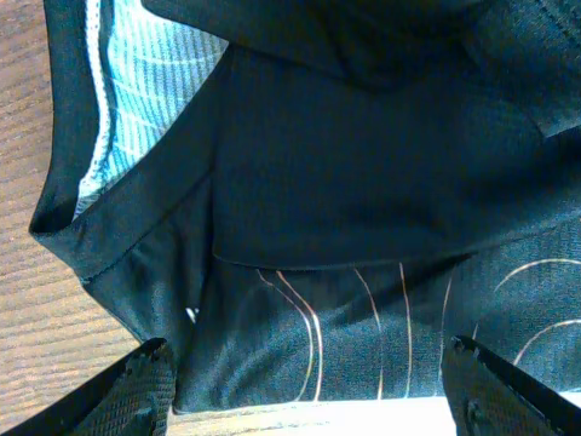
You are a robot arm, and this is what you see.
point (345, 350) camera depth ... 11.2 centimeters.
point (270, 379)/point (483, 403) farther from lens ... Point (270, 379).
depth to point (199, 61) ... 10.3 centimeters.
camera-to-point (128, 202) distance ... 11.5 centimeters.
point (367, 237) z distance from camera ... 10.4 centimeters.
